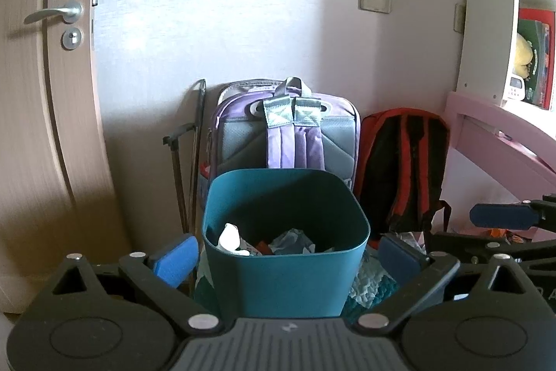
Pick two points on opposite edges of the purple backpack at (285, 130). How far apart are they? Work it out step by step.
Physical size ≈ 30.3 cm
Edge pixels: (210, 126), (359, 134)
Size in the image = √((359 - 210)² + (134 - 126)²) = 149 px
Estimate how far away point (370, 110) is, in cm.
75.9
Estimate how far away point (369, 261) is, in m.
0.710
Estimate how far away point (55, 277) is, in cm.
6.4
